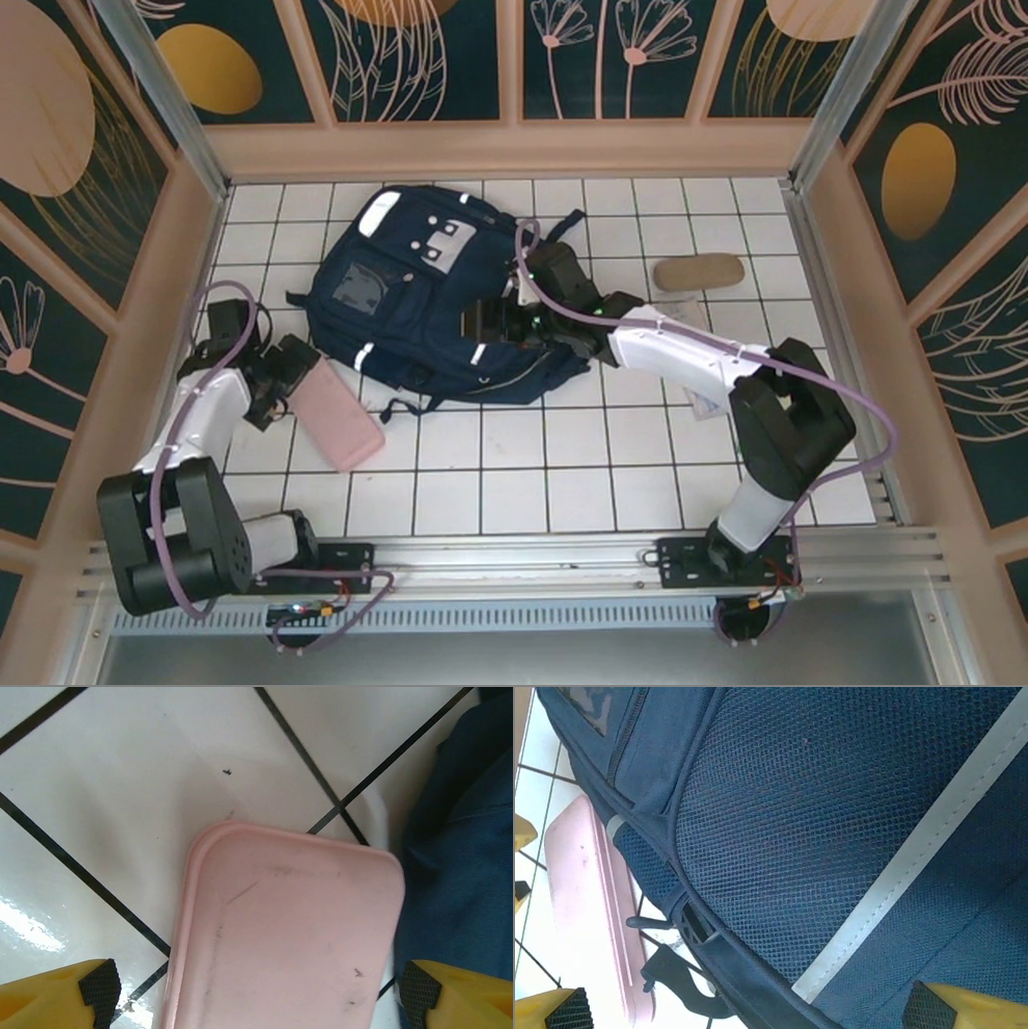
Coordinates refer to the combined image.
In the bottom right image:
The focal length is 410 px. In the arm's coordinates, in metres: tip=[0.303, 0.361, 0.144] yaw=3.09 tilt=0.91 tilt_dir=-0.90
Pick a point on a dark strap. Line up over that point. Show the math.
Dark strap: pixel (667, 982)
Where the gripper would land: (870, 978)
Gap right in the image ≈ -0.171 m
Gap up in the image ≈ -0.018 m
Image right, in the arm's axes = (cos(yaw), sin(yaw)) = (cos(3.09), sin(3.09)) = (-0.999, 0.052)
Image up, in the arm's axes = (-sin(yaw), cos(yaw)) = (-0.052, -0.999)
Move = gap right × image right + gap up × image up = -0.171 × (-0.999, 0.052) + (-0.018) × (-0.052, -0.999) = (0.172, 0.009) m
Target = tip + move = (0.303, 0.361) + (0.172, 0.009) = (0.475, 0.370) m
Length of the move = √(0.172² + 0.009²) = 0.172 m
Lined up to begin with (within 0.02 m)? 0.172 ≥ 0.02, so no
